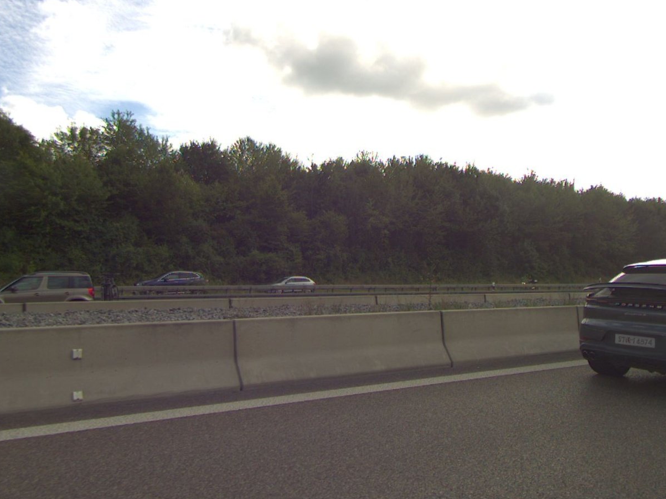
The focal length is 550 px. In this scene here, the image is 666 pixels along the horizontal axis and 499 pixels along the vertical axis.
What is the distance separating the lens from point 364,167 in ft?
243

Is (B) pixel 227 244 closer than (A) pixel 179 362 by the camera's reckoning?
No

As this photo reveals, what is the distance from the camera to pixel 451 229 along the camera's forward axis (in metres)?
72.9

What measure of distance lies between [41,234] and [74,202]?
3832mm

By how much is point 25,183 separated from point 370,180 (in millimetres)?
40307

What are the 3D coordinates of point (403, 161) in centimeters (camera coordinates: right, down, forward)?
(977, -1193, 7819)

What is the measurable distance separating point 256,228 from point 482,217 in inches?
1276

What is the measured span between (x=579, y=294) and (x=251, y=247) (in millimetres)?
47623

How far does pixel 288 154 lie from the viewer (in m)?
71.8

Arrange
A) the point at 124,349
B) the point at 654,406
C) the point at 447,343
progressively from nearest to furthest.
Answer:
the point at 654,406 → the point at 124,349 → the point at 447,343

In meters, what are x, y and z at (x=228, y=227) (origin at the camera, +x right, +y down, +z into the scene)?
(-10.93, -2.27, 56.46)

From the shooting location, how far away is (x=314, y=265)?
58653 mm

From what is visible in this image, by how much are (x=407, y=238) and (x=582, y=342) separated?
63305mm

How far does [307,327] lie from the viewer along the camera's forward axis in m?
7.18

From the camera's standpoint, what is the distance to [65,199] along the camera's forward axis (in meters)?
45.6

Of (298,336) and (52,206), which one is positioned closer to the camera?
(298,336)

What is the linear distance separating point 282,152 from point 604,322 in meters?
68.3

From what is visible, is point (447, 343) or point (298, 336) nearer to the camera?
point (298, 336)

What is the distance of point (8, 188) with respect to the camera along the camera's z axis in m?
43.6

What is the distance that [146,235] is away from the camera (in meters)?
52.4

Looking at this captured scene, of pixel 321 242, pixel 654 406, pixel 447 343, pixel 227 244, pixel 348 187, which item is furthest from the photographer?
pixel 348 187

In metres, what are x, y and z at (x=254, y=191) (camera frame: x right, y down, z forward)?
(-9.07, -6.49, 62.72)

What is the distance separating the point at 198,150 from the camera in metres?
64.3
